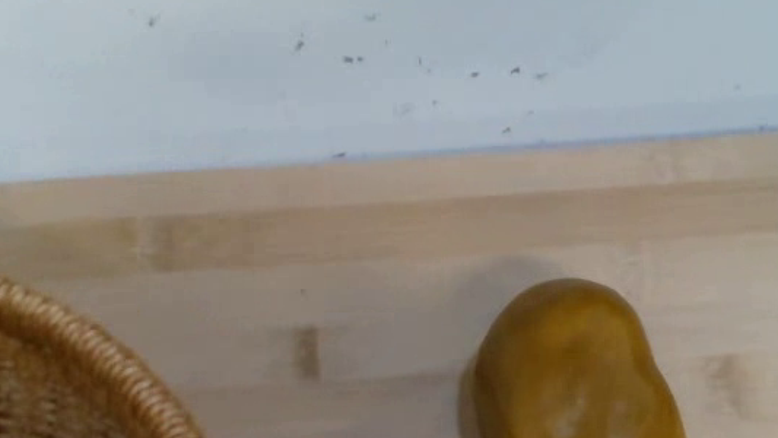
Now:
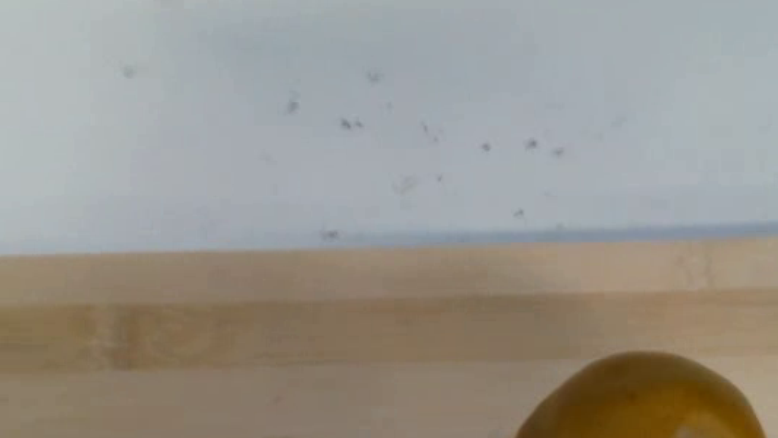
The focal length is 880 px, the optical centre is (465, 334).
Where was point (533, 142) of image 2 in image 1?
[516, 69]
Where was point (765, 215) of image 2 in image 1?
[725, 122]
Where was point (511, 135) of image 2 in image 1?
[496, 62]
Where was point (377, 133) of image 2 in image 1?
[375, 66]
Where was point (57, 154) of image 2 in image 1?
[89, 95]
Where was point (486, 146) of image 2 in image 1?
[475, 74]
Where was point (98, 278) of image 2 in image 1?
[136, 195]
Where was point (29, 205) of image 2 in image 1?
[67, 140]
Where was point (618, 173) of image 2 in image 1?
[592, 91]
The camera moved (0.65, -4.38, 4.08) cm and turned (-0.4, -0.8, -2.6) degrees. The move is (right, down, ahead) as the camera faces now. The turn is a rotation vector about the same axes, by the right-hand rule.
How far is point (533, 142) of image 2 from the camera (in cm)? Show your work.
Match in image 1: (516, 69)
Lens distortion: small
Without the rotation = (516, 69) rotated by (0.4, 0.8, 2.6) degrees = (541, 65)
Parallax in y = 65 - 142 = -77 px
Pixels from centre = 65 - 334 = -269 px
Depth = (focal length * move down - pixels from centre * move ahead) / parallax = (880 * (-4.38) - (-269) * 4.08) / (-77) = (-3854.4 - (-1097.52)) / (-77) = -2756.88 / (-77) = 35.8 cm
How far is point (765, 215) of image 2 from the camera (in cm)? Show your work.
Match in image 1: (725, 122)
Lens distortion: small
Without the rotation = (725, 122) rotated by (0.4, 0.8, 2.6) degrees = (748, 127)
Parallax in y = 127 - 215 = -88 px
Pixels from centre = 127 - 334 = -207 px
Depth = (focal length * move down - pixels from centre * move ahead) / parallax = (880 * (-4.38) - (-207) * 4.08) / (-88) = (-3854.4 - (-844.56)) / (-88) = -3009.84 / (-88) = 34.2 cm
